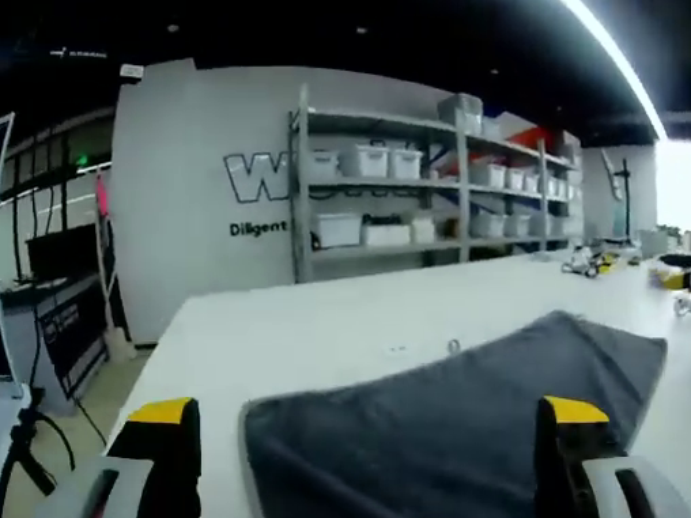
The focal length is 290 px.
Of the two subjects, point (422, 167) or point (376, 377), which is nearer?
point (376, 377)

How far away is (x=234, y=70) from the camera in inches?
87.75

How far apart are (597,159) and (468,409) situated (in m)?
6.363

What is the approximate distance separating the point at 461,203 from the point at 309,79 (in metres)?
1.959

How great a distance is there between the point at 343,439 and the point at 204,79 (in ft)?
9.831

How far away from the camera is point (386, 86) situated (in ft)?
9.235

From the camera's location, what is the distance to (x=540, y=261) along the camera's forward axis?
48.21 inches

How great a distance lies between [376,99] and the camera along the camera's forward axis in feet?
9.160

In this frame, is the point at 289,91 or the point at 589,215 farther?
the point at 589,215

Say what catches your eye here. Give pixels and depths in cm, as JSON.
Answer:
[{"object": "white table", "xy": [332, 325], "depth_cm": 62.6}, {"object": "table stand grey shelves", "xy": [434, 182], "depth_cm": 237.6}, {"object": "grey towel", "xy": [454, 427], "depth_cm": 26.7}]

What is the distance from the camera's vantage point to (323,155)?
2.209m

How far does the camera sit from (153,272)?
217.3 cm

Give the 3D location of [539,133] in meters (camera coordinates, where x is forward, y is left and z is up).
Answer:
(3.759, -3.231, 2.201)

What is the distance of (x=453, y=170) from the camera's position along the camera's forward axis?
3.175 m

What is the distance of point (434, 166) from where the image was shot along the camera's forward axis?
10.154 ft

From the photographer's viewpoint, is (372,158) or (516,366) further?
(372,158)

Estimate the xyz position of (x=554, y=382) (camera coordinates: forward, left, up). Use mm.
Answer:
(299, -292, -171)

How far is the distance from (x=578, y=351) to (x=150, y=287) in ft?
9.283
